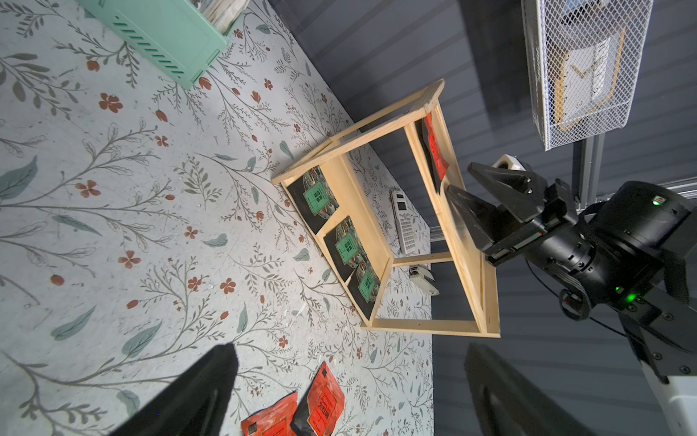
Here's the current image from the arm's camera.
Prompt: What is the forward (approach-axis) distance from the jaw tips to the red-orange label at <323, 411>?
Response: 13.2 cm

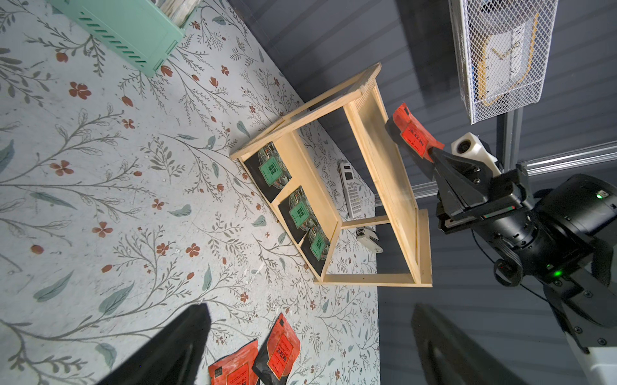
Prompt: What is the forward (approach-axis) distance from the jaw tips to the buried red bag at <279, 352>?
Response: 14.4 cm

